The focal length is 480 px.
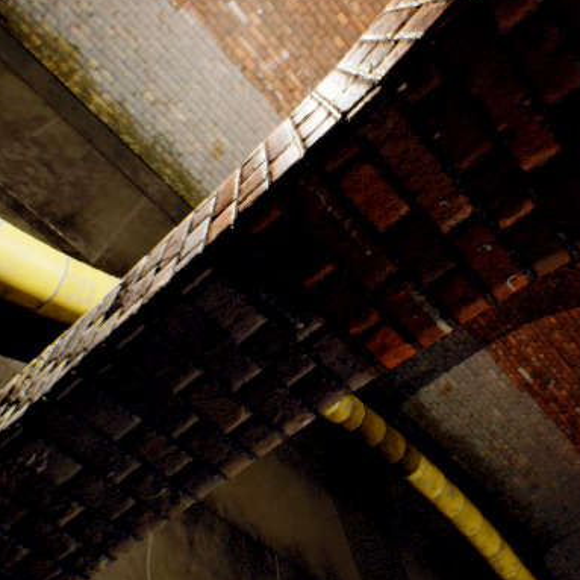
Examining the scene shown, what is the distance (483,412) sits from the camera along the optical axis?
26.2 ft

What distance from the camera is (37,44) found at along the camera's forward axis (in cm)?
506

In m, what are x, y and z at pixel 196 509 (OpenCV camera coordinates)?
(-0.67, 1.56, 3.83)

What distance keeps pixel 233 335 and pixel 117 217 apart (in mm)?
4783

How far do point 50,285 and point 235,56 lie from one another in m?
3.40

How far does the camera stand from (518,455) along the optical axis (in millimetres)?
8478

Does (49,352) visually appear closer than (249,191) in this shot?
No

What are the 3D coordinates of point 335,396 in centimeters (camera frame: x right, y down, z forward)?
(10, 23, 112)

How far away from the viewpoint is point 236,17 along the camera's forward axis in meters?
4.99

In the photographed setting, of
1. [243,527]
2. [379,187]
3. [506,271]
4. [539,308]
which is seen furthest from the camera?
[539,308]

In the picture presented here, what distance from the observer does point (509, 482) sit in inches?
345

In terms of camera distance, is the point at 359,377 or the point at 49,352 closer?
the point at 359,377

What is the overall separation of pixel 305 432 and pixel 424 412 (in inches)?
106

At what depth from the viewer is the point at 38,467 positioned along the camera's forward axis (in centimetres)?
117

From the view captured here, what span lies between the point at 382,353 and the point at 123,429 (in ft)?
1.94

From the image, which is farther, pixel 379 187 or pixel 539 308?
pixel 539 308

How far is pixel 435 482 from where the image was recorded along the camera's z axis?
23.2ft

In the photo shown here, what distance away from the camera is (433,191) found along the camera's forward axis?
882 mm

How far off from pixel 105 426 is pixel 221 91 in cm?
500

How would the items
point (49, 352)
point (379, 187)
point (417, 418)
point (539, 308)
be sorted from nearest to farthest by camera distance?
1. point (379, 187)
2. point (49, 352)
3. point (539, 308)
4. point (417, 418)

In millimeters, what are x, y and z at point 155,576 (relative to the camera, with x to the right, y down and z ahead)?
(-763, 1610, 3100)

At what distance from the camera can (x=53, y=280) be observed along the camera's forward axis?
322 centimetres

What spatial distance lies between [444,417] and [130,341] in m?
7.72
